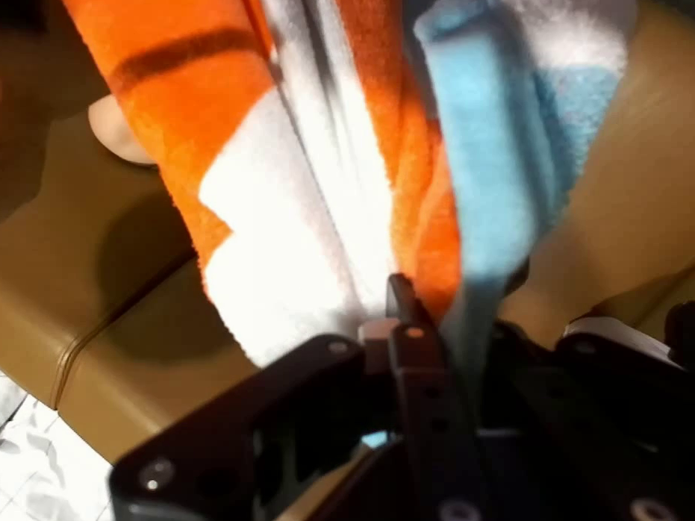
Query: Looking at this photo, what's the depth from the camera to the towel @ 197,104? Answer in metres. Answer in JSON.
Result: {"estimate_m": 0.159}
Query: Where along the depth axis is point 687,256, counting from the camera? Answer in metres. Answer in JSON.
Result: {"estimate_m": 0.757}
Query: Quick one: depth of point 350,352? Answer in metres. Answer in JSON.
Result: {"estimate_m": 0.119}
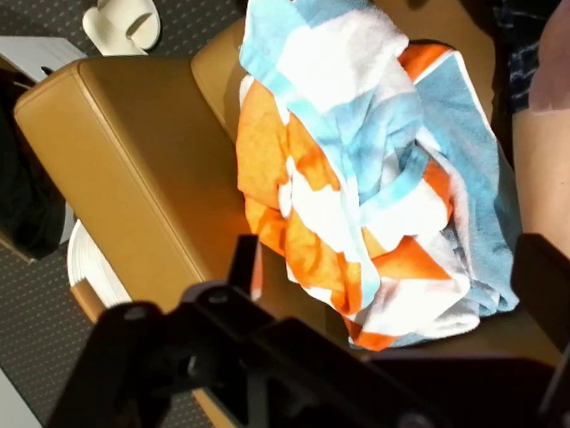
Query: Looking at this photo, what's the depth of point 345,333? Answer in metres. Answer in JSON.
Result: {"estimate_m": 0.761}
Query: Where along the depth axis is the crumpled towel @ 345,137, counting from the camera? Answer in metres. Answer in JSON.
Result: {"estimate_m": 0.551}
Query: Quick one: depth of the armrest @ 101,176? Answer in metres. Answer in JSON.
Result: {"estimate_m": 0.503}
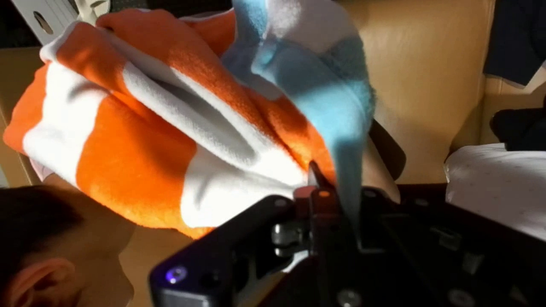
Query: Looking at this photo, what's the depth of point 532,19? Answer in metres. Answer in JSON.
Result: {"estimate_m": 0.599}
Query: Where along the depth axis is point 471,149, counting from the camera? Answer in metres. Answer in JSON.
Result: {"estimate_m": 0.716}
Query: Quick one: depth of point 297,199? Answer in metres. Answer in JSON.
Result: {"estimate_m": 0.134}
